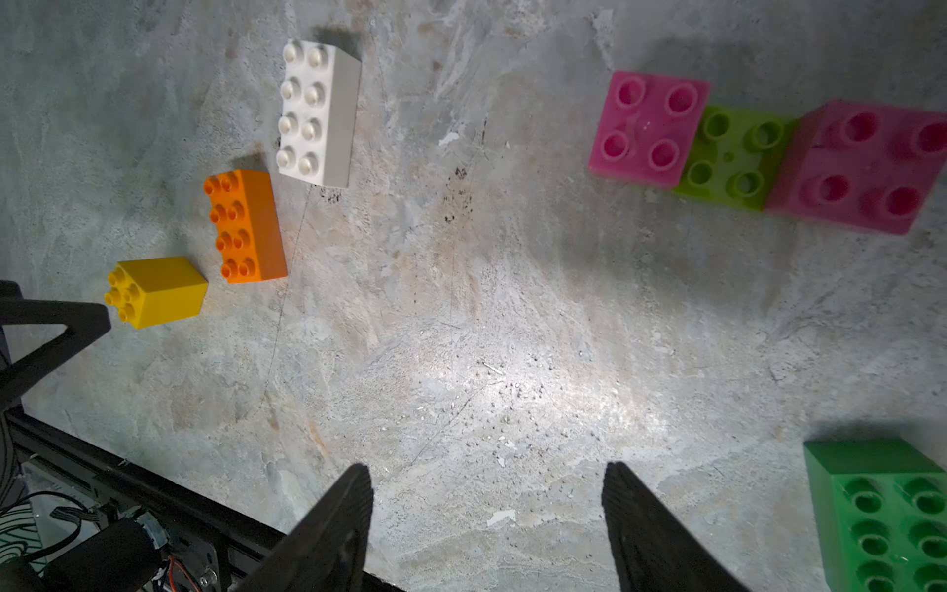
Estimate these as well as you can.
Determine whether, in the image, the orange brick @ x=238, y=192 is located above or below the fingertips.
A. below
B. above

B.

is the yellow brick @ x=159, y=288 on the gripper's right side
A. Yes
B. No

B.

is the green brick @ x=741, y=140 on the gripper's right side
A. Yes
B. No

A.

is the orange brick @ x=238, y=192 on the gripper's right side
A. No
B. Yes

A.

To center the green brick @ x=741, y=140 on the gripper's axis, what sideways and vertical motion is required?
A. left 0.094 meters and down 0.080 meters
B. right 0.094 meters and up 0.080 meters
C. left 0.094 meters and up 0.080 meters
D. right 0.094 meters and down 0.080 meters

B.

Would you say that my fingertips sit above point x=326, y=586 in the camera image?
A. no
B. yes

B.

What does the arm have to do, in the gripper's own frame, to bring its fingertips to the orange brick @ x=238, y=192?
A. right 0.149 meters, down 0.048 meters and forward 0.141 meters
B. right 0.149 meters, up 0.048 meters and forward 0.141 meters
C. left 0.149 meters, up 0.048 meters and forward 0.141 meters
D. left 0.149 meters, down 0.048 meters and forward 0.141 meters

C.

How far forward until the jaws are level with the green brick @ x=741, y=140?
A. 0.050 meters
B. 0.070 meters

B.

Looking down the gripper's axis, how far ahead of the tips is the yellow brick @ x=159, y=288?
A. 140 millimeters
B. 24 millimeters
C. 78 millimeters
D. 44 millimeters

A.

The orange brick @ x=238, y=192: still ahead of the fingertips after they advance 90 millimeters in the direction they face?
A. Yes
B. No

A.

